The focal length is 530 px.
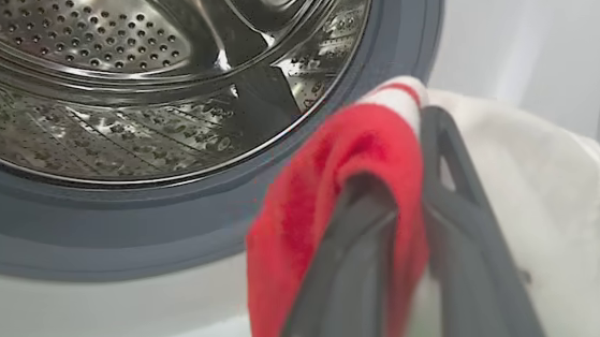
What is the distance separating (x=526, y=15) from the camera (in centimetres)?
33.6

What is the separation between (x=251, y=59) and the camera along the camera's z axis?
75.4 cm

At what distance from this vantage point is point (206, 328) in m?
0.457

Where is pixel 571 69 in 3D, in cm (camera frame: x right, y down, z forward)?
(20.3, -7.2, 36.2)

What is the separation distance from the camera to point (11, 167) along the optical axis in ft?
1.382

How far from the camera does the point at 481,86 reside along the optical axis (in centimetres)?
37.3

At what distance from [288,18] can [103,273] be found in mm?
454

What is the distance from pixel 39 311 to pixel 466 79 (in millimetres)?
324

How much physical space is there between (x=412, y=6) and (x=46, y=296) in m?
0.300

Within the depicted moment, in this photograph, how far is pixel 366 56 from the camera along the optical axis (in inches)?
15.29

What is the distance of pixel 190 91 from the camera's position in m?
0.737

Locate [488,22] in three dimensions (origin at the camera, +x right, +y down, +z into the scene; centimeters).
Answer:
(12.8, -10.0, 33.9)

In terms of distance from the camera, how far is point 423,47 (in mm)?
339

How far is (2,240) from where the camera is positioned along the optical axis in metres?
0.357

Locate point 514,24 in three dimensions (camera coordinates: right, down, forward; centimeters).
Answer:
(14.8, -10.0, 34.2)
